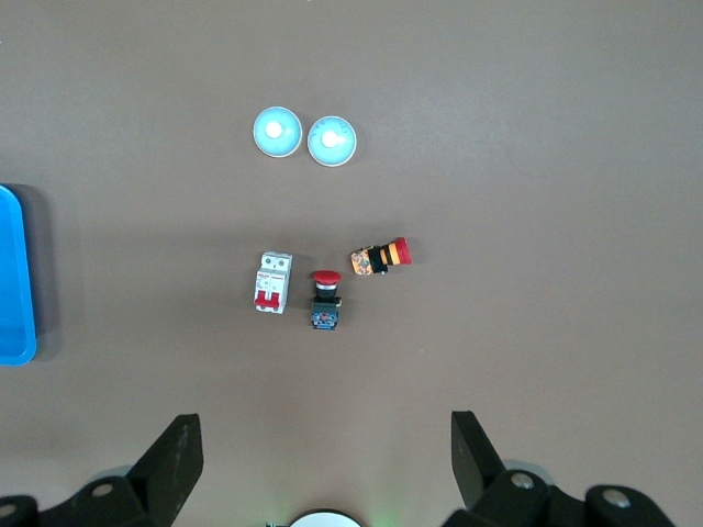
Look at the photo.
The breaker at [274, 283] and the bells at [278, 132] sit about 18.8 centimeters from each other.
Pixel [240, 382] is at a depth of 64.0 centimeters.
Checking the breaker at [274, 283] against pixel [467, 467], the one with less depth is pixel [467, 467].
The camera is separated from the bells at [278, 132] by 52.1 centimeters.
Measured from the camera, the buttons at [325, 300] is 58.6 centimeters away.
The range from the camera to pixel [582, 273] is 59.2 centimeters.
